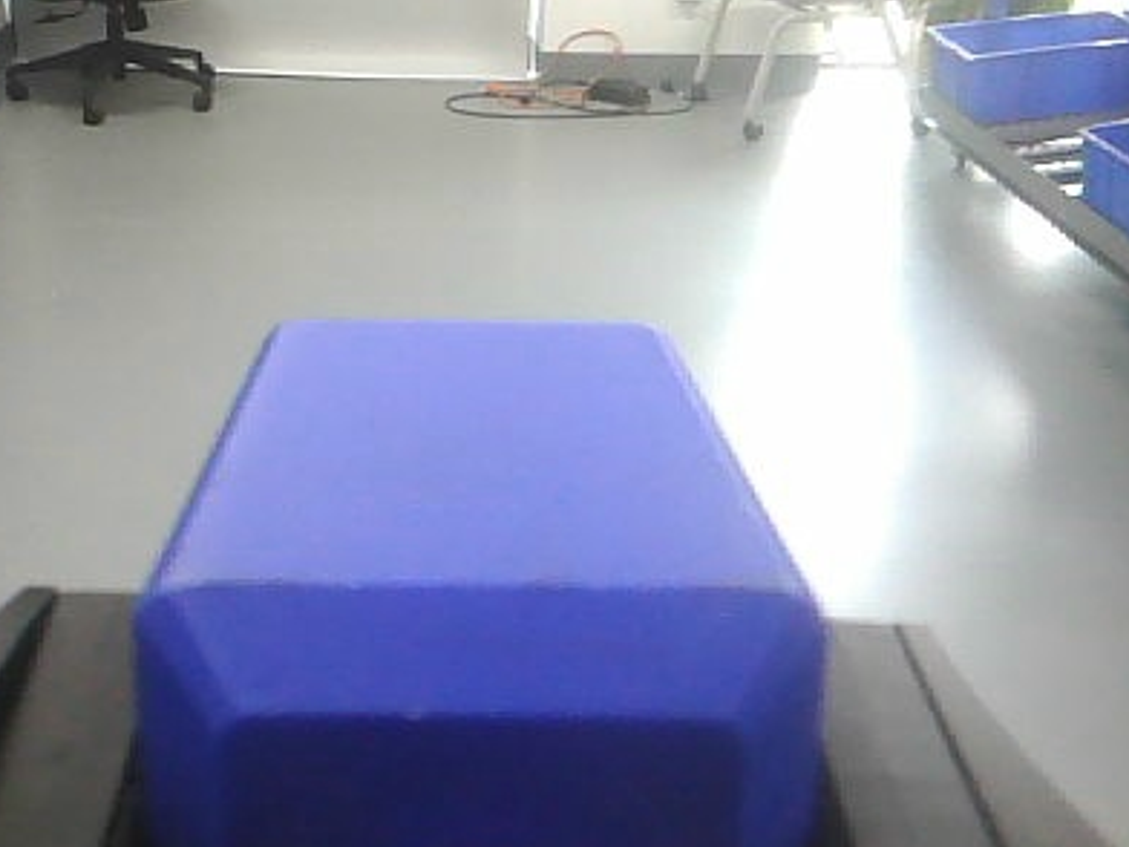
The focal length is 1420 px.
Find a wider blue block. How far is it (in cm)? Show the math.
Position in the image: (482, 638)
Edges: (141, 730), (818, 735)
Size in pixels = sqrt((818 - 141)^2 + (735 - 730)^2) = 677 px
Actual size: about 4.2 cm
Depth = focal length * actual size / size in pixels = 1420 * 4.2 / 677 = 8.8 cm
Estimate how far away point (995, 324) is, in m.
2.79
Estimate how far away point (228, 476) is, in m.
0.10
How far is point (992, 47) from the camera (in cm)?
343.4
